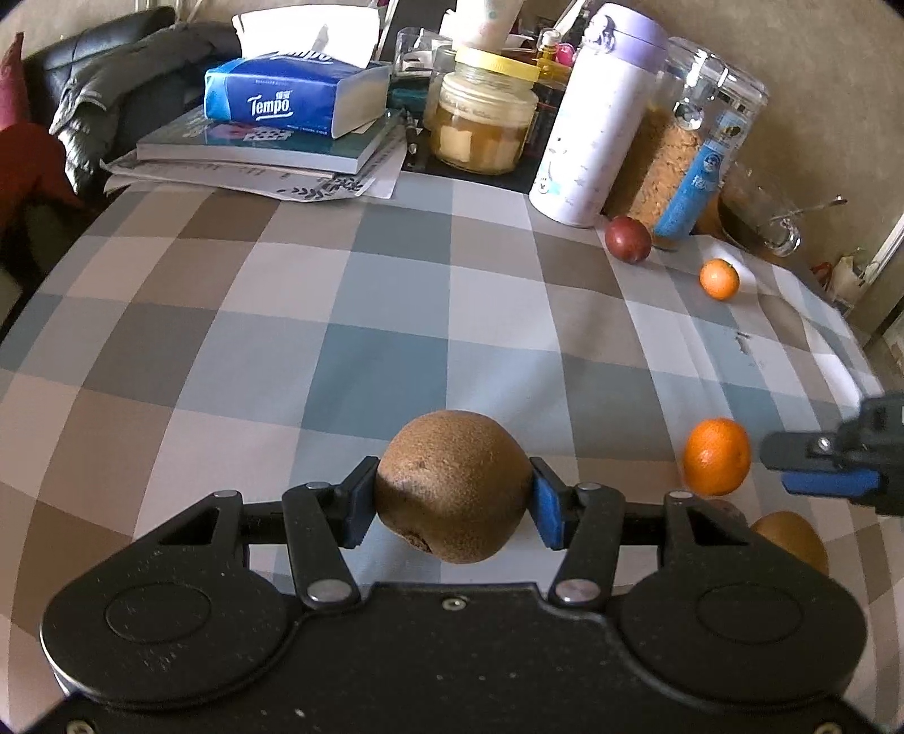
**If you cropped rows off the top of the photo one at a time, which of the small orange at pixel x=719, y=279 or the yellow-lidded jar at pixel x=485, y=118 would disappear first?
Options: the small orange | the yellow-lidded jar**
the yellow-lidded jar

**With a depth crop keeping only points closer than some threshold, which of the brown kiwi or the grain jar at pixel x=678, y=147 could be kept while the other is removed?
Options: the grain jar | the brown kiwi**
the brown kiwi

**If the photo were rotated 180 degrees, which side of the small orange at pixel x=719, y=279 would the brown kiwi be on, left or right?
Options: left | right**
right

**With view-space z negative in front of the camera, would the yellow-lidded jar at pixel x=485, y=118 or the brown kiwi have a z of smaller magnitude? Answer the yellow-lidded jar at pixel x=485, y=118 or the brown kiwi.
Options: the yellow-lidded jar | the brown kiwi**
the brown kiwi

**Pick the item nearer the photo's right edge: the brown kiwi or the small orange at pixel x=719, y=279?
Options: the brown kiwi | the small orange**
the small orange

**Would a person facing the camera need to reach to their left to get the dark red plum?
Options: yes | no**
yes

